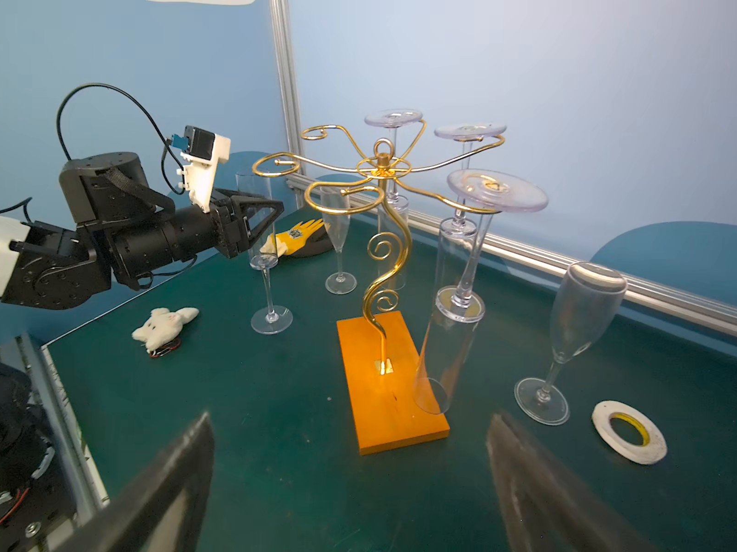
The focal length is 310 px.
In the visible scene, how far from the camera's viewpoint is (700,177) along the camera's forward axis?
0.474 metres

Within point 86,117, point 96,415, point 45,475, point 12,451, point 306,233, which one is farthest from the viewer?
point 306,233

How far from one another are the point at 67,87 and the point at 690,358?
1.124m

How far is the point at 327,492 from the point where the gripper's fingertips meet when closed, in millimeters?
351

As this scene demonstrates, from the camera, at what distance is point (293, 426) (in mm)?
445

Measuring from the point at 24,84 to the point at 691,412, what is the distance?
1108 mm

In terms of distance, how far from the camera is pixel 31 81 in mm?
453

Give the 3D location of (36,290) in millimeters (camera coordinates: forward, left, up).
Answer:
(281, 329, -14)

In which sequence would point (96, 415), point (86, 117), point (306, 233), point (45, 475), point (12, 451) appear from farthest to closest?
point (306, 233) > point (86, 117) > point (96, 415) > point (45, 475) > point (12, 451)

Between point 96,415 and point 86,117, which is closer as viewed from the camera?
point 96,415

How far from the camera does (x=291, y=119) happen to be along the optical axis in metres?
0.878

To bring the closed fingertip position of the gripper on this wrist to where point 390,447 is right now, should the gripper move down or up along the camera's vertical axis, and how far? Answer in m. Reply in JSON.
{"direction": "down", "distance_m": 0.163}

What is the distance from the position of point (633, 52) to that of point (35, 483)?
0.954m

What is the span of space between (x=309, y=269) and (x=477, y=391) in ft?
1.374

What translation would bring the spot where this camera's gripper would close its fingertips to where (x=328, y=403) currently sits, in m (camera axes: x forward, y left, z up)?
(0.373, 0.053, -0.132)

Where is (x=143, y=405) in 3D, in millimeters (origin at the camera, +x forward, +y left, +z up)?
(463, 347, -185)

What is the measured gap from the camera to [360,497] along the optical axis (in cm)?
38.3

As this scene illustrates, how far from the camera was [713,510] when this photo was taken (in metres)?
0.385

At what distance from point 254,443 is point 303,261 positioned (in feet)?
1.332

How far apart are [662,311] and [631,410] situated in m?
0.188

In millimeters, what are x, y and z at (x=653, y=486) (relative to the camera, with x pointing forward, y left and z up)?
(400, -322, -224)

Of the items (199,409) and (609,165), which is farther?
(609,165)

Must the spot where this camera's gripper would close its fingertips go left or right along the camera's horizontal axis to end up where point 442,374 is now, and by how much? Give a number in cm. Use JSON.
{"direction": "right", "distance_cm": 8.6}

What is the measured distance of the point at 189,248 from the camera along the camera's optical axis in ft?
1.163

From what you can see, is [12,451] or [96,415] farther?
[96,415]

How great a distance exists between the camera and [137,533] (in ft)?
0.205

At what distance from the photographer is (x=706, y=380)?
50.5cm
